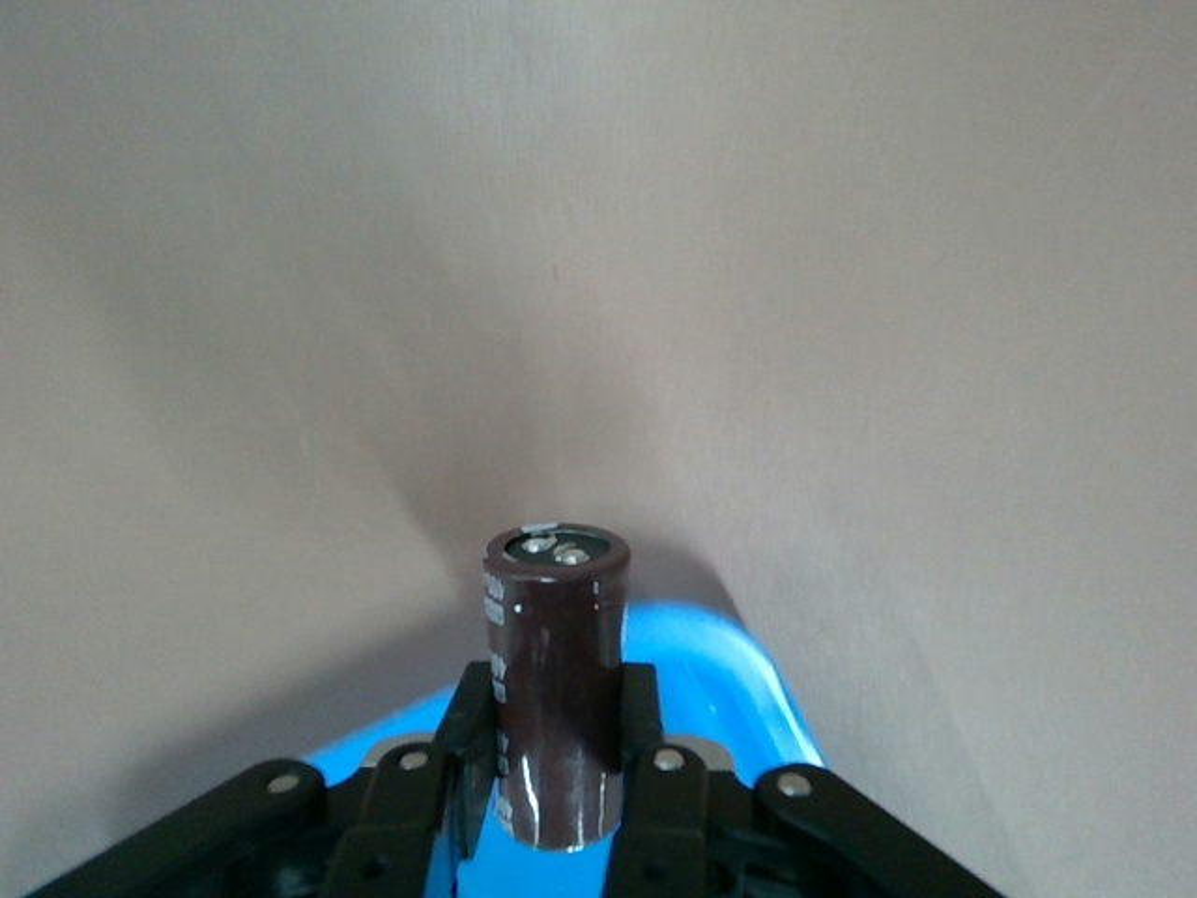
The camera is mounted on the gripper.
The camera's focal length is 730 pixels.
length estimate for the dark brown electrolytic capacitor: 6.6 centimeters
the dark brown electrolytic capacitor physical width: 2.5 centimeters
